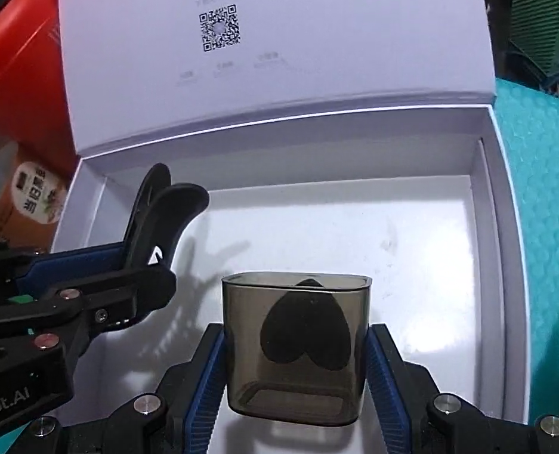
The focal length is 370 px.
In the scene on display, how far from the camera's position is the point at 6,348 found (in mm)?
70

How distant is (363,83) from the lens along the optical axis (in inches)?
5.27

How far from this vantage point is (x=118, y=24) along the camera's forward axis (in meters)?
0.16

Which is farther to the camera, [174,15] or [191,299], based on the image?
[191,299]

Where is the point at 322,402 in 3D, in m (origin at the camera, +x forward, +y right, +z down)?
(0.098, 0.012, 0.051)

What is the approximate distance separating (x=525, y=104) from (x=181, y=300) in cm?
22.4

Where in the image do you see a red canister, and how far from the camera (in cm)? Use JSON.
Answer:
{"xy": [7, 55], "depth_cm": 15.5}

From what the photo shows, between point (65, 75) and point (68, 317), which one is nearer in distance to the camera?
point (68, 317)

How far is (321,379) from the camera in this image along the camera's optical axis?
9.9cm

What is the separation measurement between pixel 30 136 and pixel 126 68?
0.331 ft

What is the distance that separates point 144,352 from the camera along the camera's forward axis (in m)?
0.19

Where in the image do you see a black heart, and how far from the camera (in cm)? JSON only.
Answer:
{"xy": [299, 348], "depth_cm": 10.1}

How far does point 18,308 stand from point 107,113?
0.13 m

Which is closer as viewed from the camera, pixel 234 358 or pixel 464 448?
pixel 464 448

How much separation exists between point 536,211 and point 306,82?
0.414 ft

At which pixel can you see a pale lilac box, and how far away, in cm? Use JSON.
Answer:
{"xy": [508, 258], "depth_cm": 11.0}

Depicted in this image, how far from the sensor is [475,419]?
65 millimetres

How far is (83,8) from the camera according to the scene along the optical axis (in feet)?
0.53

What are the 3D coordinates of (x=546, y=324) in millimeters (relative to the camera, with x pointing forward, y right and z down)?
(131, 121, 44)

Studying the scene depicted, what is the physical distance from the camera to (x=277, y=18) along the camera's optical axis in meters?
0.13
